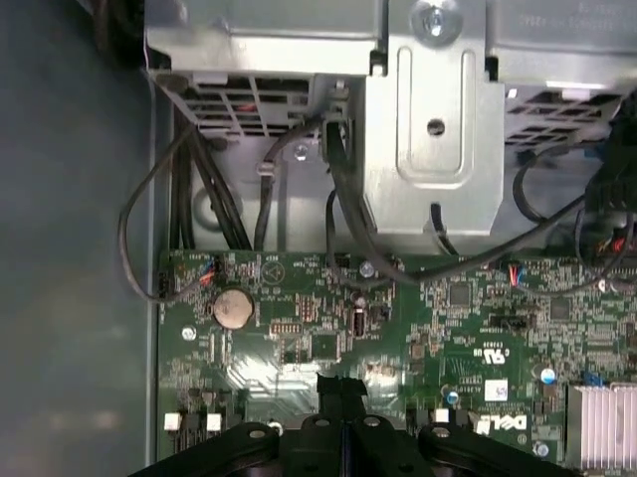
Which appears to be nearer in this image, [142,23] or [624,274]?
[142,23]

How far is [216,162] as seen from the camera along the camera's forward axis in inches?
9.10

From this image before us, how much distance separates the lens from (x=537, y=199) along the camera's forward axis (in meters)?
0.24

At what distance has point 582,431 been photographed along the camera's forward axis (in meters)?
0.21

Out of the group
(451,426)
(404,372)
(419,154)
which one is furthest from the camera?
(404,372)

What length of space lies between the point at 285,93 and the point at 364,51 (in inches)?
1.42

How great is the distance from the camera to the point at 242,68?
0.441 ft

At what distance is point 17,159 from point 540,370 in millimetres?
257

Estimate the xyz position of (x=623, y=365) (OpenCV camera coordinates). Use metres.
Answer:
(0.177, 0.070, 0.225)

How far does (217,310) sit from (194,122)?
97 mm

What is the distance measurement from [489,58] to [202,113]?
122 millimetres

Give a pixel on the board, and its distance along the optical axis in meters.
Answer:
(448,327), 0.221 meters

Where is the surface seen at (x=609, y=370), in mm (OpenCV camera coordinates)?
(169, 73, 225)

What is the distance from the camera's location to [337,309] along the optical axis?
21.7 centimetres

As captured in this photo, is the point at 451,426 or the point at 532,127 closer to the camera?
the point at 451,426

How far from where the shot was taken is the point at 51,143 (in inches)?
4.80

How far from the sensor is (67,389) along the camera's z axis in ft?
0.44

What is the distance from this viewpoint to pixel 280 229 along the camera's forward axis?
23.0cm
